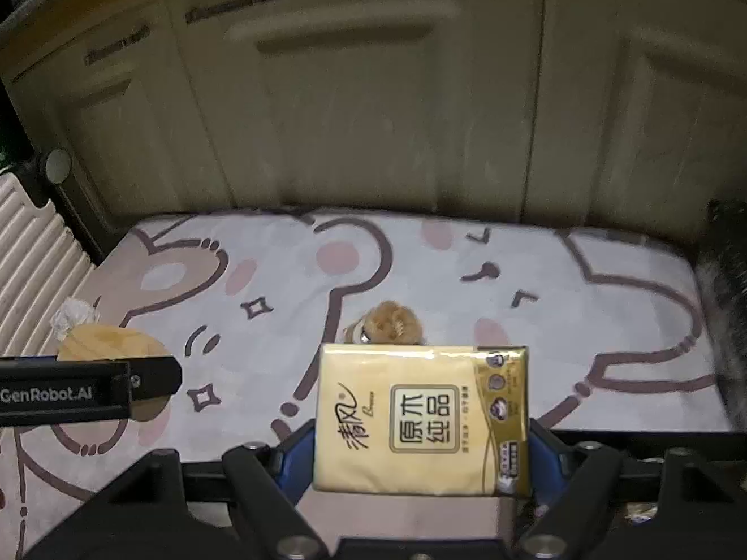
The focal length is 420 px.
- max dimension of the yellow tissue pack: 2.6 in
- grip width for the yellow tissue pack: 1.8 in
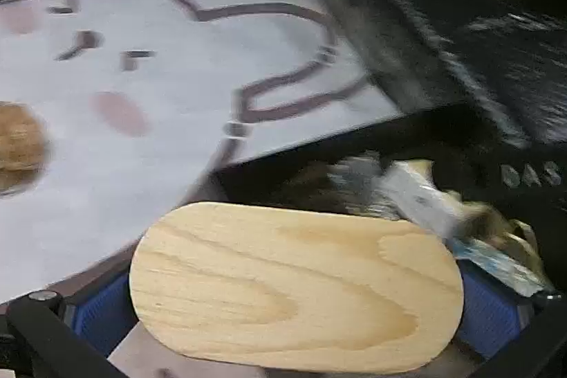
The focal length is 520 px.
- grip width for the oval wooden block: 1.6 in
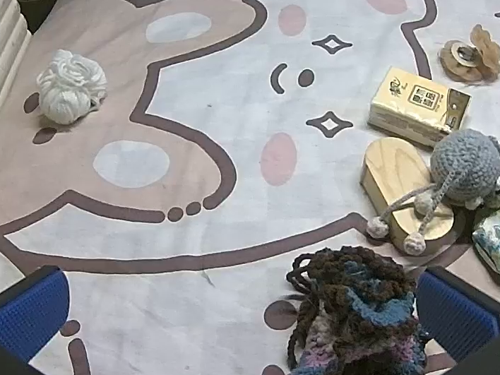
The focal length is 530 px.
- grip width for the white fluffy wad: 2.3 in
